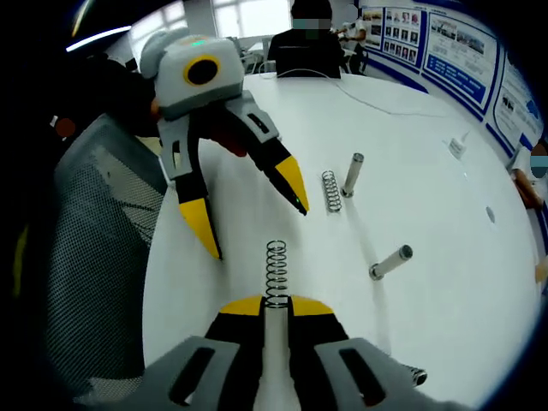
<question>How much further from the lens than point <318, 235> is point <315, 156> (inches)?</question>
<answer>2.6 inches</answer>
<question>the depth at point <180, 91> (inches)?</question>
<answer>4.0 inches</answer>
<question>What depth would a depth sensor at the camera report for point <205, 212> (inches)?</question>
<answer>4.9 inches</answer>
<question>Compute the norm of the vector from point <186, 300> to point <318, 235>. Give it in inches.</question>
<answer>6.0 inches</answer>
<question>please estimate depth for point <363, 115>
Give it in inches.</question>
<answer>12.5 inches</answer>
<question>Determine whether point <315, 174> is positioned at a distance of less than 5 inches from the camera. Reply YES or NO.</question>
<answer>NO</answer>
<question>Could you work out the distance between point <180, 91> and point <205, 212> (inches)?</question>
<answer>3.9 inches</answer>
